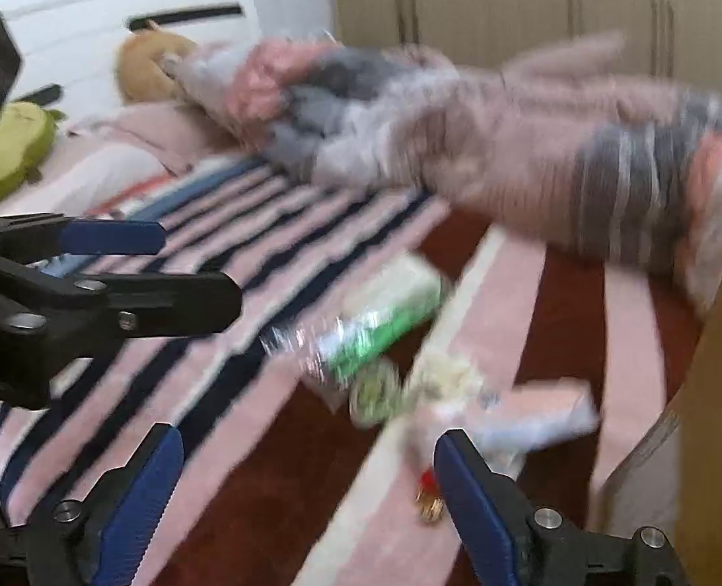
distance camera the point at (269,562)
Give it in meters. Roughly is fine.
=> roughly 0.19 m
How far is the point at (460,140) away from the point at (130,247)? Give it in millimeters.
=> roughly 513 mm
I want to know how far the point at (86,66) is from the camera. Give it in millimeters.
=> roughly 814 mm
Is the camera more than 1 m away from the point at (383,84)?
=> no
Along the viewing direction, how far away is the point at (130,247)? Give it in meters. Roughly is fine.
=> roughly 0.19 m
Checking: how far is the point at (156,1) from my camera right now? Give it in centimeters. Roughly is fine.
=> roughly 94 cm
